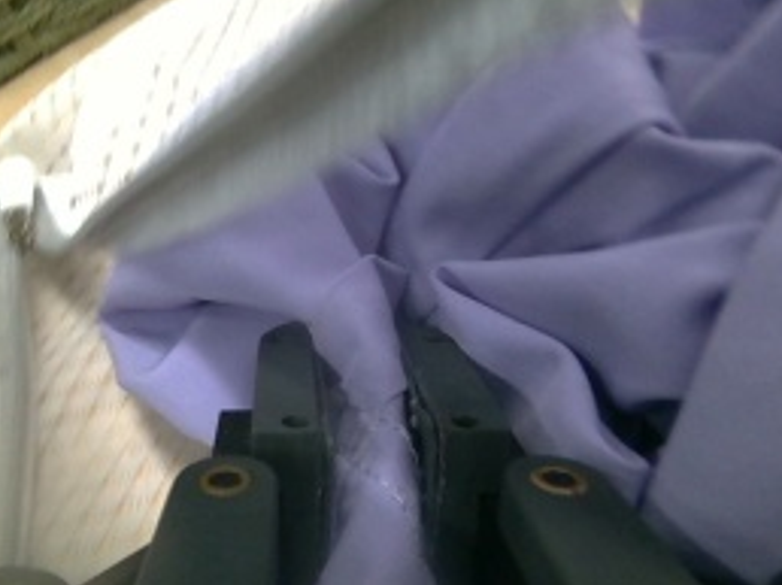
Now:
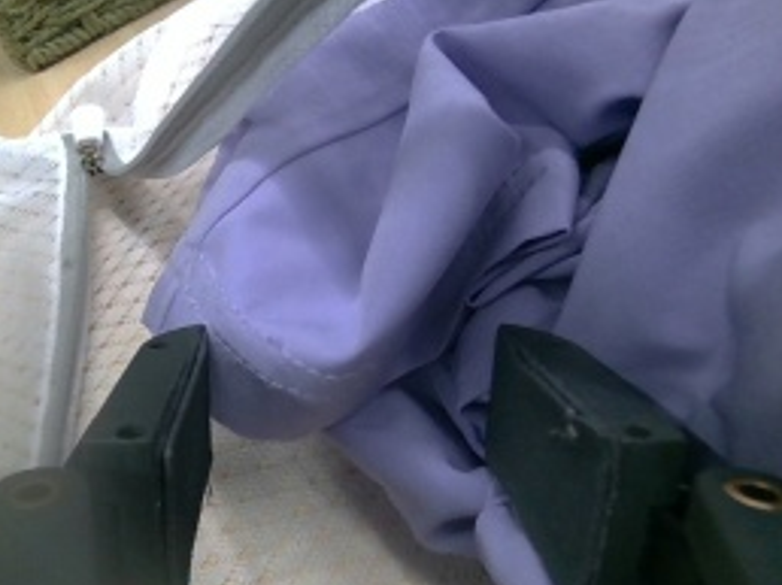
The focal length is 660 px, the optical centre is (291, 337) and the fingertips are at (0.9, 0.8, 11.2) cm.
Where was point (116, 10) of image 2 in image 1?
[54, 30]
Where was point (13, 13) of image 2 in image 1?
out of view
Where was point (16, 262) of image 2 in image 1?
out of view
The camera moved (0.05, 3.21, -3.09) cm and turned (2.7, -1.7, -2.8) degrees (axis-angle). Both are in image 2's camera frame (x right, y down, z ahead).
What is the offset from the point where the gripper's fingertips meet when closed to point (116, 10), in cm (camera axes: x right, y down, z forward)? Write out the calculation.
Same point in image 1: (54, 30)
Lens distortion: small
Without the rotation = (54, 30) rotated by (-2.7, 1.7, 2.8) degrees = (95, 59)
Disparity in y = 59 − 10 = 49 px
Pixels from centre = 59 − 337 = -278 px
Depth = (focal length × move down − pixels from centre × move ahead) ÷ disparity = (660 × 3.21 − (-278) × (-3.09)) ÷ 49 = (2118.6 − 859.02) ÷ 49 = 1259.58 ÷ 49 = 25.7 cm
Right of the camera = (x − centre x) × depth ÷ focal length = (116 − 291) × 25.7 ÷ 660 = -6.8 cm
Down from the camera = (y − centre y) × depth ÷ focal length = (10 − 337) × 25.7 ÷ 660 = -12.7 cm
From the fingertips = (right, down, depth) − fingertips = (-6.8, -12.7, 25.7) − (0.9, 0.8, 11.2) = (-7.7, -13.5, 14.5) cm
Between the fingers? no
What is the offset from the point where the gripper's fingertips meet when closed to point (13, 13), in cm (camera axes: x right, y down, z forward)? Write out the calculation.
Same point in image 1: out of view, so can't triangulate
Depth ≈ 24.2 cm
Right of the camera ≈ -10.3 cm
Down from the camera ≈ -12.0 cm
From the fingertips = (right, down, depth) − fingertips = (-10.3, -12.0, 24.2) − (0.9, 0.8, 11.2) = (-11.2, -12.8, 13.0) cm
Between the fingers? no
